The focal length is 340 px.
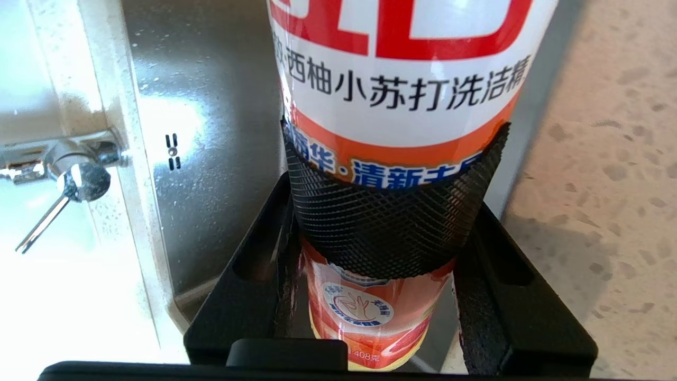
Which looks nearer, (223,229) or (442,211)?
(442,211)

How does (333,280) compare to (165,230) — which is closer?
(333,280)

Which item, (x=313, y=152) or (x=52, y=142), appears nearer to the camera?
(x=313, y=152)

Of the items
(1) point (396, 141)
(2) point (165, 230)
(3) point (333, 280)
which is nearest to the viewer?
(1) point (396, 141)

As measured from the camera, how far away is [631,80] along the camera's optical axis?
0.084 metres

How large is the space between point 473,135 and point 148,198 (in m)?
0.466

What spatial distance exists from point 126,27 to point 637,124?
428 mm

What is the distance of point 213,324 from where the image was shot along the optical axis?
0.076 m

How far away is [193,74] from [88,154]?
14.7 centimetres

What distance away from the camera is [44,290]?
1.590ft

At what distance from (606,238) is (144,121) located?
1.452ft

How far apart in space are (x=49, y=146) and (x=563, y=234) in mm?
481

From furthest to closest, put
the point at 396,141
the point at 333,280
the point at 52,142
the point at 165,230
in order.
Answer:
the point at 165,230, the point at 52,142, the point at 333,280, the point at 396,141

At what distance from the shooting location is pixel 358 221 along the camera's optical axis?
78 millimetres

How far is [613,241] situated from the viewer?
9.5 cm

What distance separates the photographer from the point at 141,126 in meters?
0.402

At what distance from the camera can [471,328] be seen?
0.094 metres

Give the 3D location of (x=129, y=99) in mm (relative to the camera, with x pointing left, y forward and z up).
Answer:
(234, 382, 107)

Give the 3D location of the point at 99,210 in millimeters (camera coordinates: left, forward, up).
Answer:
(347, 494, -23)

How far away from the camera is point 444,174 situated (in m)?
0.069

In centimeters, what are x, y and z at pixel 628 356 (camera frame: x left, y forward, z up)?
(-8.5, 10.0, -4.8)

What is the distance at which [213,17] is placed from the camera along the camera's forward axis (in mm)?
402

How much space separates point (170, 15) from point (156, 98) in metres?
0.092
